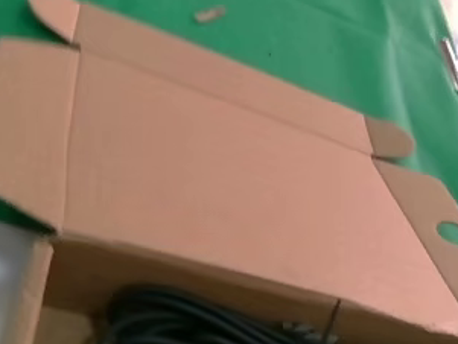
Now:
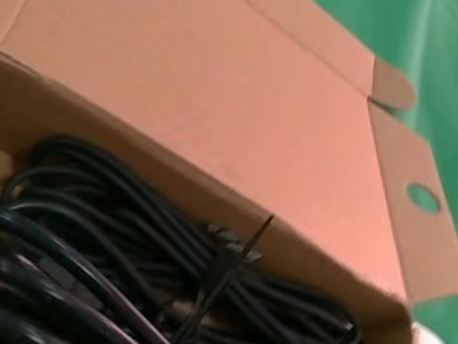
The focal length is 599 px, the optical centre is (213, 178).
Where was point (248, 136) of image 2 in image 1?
[289, 231]
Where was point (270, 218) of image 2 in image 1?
[337, 302]
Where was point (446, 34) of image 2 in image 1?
[416, 73]
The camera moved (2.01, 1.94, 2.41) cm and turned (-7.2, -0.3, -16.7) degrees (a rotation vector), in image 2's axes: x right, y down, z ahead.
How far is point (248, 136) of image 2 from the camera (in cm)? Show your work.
In image 1: (289, 231)
Lens distortion: small
With the camera's turn undone = (289, 231) rotated by (7.2, 0.3, 16.7) degrees = (284, 177)
Parallax in y = 177 - 136 = 41 px
Pixels from centre = 177 - 178 = -1 px
Depth = (focal length * move down - pixels from centre * move ahead) / parallax = (599 * 1.94 - (-1) * 2.41) / 41 = (1162.06 - (-2.41)) / 41 = 1164.47 / 41 = 28.4 cm
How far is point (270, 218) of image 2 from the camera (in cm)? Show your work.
In image 1: (337, 302)
Lens distortion: small
With the camera's turn undone = (337, 302) rotated by (7.2, 0.3, 16.7) degrees = (308, 256)
Parallax in x = 308 - 270 = 38 px
Pixels from centre = 308 - 213 = 95 px
Depth = (focal length * move right - pixels from centre * move ahead) / parallax = (599 * 2.01 - 95 * 2.41) / 38 = (1203.99 - 228.95) / 38 = 975.04 / 38 = 25.7 cm
